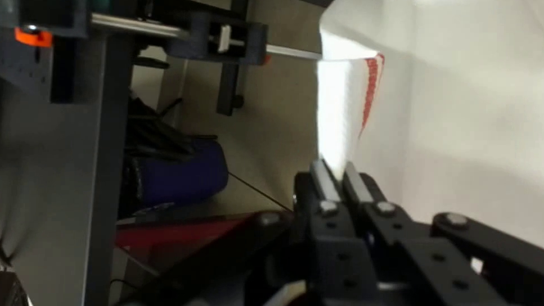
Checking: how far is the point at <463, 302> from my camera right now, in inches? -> It's about 3.4 inches away.
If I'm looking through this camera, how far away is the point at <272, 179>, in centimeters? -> I'd estimate 146.4 centimeters.
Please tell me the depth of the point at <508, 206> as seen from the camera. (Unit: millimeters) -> 228 millimeters or so.
